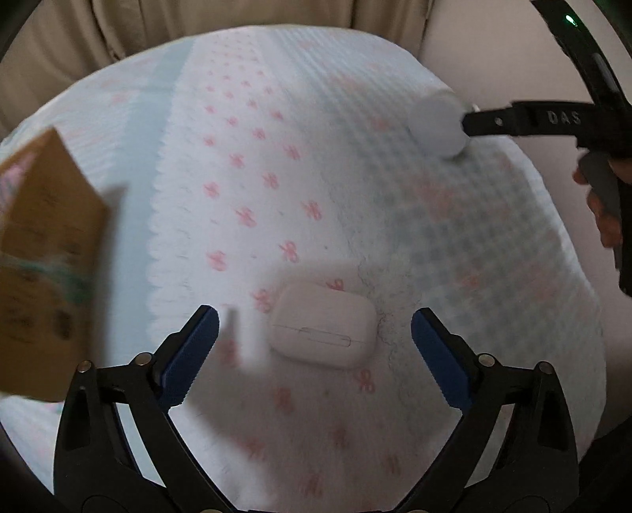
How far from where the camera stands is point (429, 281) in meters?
0.18

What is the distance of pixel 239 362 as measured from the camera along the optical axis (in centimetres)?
13.7

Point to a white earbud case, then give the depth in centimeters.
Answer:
(322,331), 13.8 centimeters

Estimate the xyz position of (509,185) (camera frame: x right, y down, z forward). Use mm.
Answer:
(256, -80, 239)

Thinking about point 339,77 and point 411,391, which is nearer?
point 411,391

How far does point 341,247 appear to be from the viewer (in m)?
0.18

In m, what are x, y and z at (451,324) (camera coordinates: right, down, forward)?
(0.106, 0.062, 0.163)

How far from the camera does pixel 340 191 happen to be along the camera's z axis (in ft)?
0.68

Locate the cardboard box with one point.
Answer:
(43, 260)

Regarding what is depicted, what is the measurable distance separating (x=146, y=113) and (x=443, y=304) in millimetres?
415

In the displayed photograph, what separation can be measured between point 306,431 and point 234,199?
0.18 m

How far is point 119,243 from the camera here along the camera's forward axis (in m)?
0.16

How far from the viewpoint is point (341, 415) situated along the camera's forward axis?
0.13m

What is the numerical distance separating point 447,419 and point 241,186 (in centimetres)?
25.5

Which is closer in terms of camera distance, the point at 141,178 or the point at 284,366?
the point at 284,366

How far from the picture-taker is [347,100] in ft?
0.93

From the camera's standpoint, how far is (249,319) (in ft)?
0.50

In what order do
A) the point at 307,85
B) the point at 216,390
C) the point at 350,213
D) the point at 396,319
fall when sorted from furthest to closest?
the point at 307,85
the point at 350,213
the point at 396,319
the point at 216,390

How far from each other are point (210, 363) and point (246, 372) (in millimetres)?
25
